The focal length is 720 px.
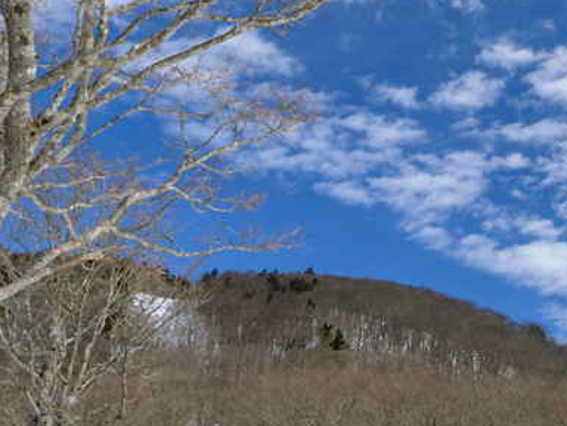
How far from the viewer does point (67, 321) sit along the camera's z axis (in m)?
15.4

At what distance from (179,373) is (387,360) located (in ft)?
74.5

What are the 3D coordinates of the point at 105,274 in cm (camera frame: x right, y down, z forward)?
(-384, 131, 1700)

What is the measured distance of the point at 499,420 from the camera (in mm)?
50370

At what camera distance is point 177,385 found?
62887 millimetres

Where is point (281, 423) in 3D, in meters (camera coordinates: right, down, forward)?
(0.19, 13.61, 48.73)

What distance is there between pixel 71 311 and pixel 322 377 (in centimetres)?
4315

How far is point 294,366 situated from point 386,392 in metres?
24.9

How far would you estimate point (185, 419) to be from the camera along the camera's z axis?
5182 cm

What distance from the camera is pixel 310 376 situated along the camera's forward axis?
57.2m

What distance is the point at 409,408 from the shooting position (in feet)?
165

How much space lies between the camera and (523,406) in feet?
168

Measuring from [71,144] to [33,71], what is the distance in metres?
0.72

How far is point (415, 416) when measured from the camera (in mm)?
50317

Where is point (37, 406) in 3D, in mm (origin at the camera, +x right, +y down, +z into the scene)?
(-4084, 3243, 13390)

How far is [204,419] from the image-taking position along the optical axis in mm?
62422

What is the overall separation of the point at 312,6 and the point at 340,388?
1946 inches

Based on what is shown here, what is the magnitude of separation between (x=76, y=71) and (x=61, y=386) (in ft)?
37.2
